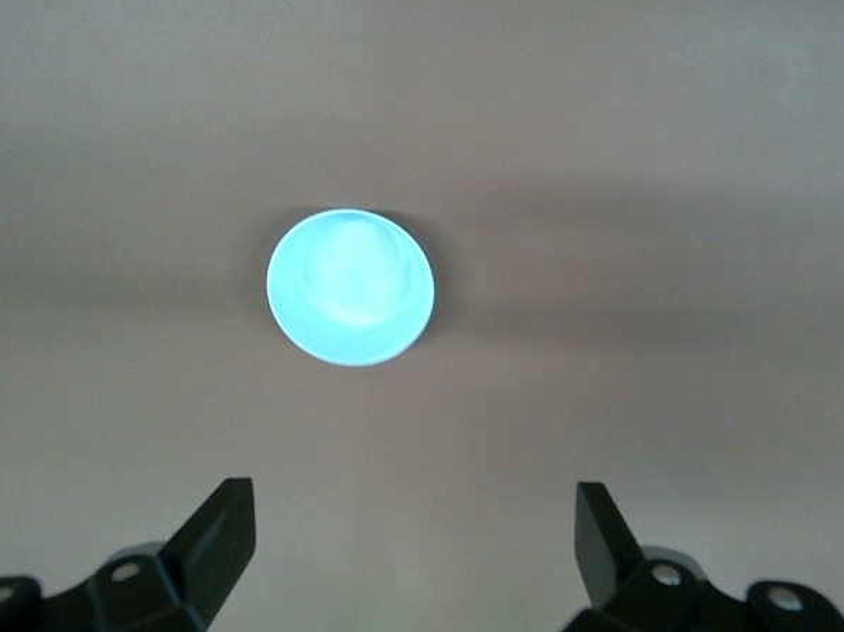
On which side, left or right, of the fingers is the blue bowl at (351, 287)? Reply in plain English. -> For the blue bowl at (351, 287), it's left.
How much more forward travel do the fingers need to be level with the blue bowl at (351, 287)? Reply in plain English. -> I'd say 11.1 in.
